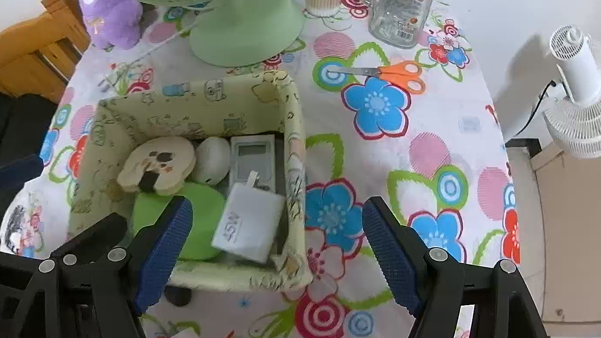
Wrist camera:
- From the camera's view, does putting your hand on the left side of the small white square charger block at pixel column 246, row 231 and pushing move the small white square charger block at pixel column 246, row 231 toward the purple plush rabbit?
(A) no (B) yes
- (A) no
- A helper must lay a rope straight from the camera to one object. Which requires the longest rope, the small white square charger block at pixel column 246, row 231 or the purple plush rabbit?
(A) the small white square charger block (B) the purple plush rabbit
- (B) the purple plush rabbit
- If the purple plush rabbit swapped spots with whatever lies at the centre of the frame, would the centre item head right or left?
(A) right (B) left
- (B) left
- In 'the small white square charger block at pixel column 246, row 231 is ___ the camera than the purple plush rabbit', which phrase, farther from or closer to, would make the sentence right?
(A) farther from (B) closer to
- (B) closer to
